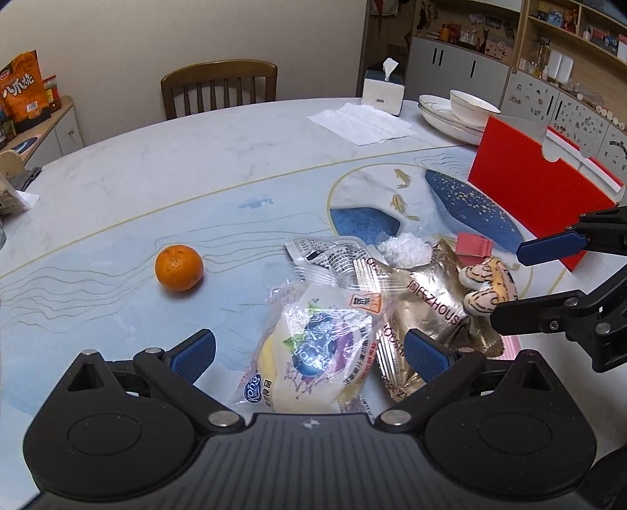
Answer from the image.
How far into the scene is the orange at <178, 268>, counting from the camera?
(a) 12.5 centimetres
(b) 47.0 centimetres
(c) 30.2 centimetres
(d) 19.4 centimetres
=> d
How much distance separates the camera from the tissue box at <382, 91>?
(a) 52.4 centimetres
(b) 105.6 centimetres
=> a
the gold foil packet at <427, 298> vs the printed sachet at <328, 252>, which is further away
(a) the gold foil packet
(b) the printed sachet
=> b
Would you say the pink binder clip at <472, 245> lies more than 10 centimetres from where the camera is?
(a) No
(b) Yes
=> b
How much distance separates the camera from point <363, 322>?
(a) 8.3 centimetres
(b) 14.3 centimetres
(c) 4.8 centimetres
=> b
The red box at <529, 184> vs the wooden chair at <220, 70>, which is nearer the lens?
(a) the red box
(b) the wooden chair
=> a
